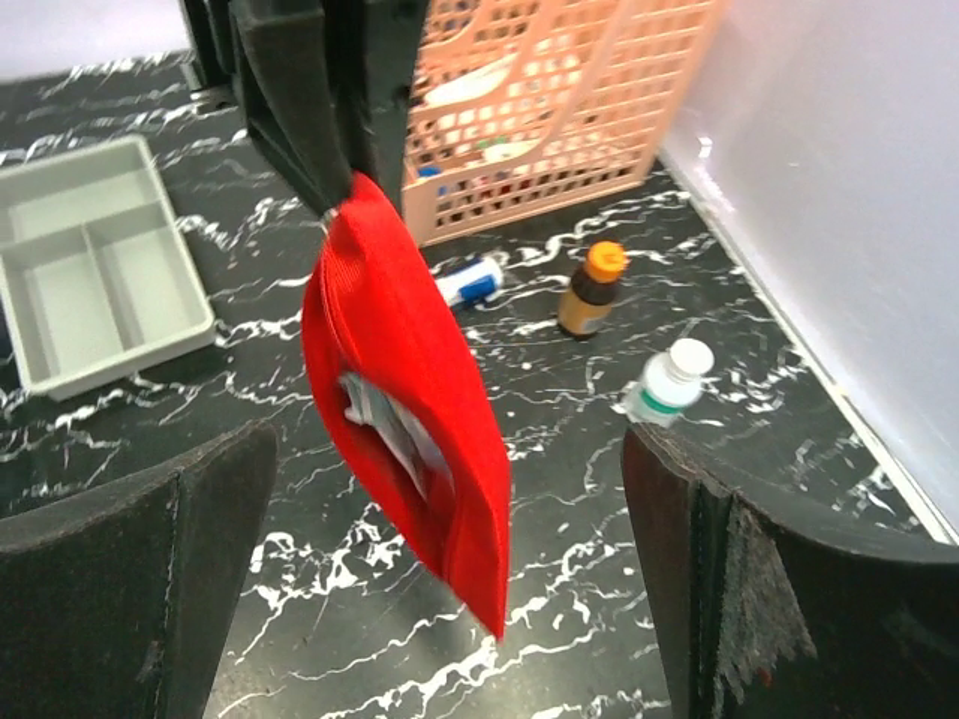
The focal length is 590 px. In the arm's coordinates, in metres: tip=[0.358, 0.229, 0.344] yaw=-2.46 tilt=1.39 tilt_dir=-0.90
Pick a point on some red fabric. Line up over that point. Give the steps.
Red fabric: at (378, 321)
Where the gripper would land: (431, 542)
Gap right in the picture ≈ -0.021 m
Gap up in the picture ≈ 0.039 m
Picture right, in the arm's axes = (cos(yaw), sin(yaw)) = (cos(-2.46), sin(-2.46)) = (-0.777, -0.630)
Picture up, in the arm's axes = (-sin(yaw), cos(yaw)) = (0.630, -0.777)
Move = gap right × picture right + gap up × picture up = -0.021 × (-0.777, -0.630) + 0.039 × (0.630, -0.777) = (0.041, -0.017) m
Target = tip + move = (0.358, 0.229) + (0.041, -0.017) = (0.399, 0.212) m
Length of the move = √(0.041² + (-0.017)²) = 0.044 m
Lined up already (within 0.02 m)? 0.044 ≥ 0.02, so no
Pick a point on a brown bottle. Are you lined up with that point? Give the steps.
Brown bottle: at (594, 285)
Where the gripper would land: (431, 542)
Gap right in the picture ≈ 0.128 m
Gap up in the picture ≈ 0.229 m
Picture right, in the arm's axes = (cos(yaw), sin(yaw)) = (cos(-2.46), sin(-2.46)) = (-0.777, -0.630)
Picture up, in the arm's axes = (-sin(yaw), cos(yaw)) = (0.630, -0.777)
Move = gap right × picture right + gap up × picture up = 0.128 × (-0.777, -0.630) + 0.229 × (0.630, -0.777) = (0.045, -0.259) m
Target = tip + move = (0.358, 0.229) + (0.045, -0.259) = (0.403, -0.030) m
Length of the move = √(0.045² + (-0.259)²) = 0.263 m
Lined up (within 0.02 m)? 0.263 ≥ 0.02, so no
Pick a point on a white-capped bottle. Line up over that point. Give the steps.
White-capped bottle: at (667, 388)
Where the gripper would land: (431, 542)
Gap right in the picture ≈ 0.179 m
Gap up in the picture ≈ 0.143 m
Picture right, in the arm's axes = (cos(yaw), sin(yaw)) = (cos(-2.46), sin(-2.46)) = (-0.777, -0.630)
Picture up, in the arm's axes = (-sin(yaw), cos(yaw)) = (0.630, -0.777)
Move = gap right × picture right + gap up × picture up = 0.179 × (-0.777, -0.630) + 0.143 × (0.630, -0.777) = (-0.049, -0.224) m
Target = tip + move = (0.358, 0.229) + (-0.049, -0.224) = (0.309, 0.005) m
Length of the move = √((-0.049)² + (-0.224)²) = 0.229 m
Lined up already (within 0.02 m)? 0.229 ≥ 0.02, so no
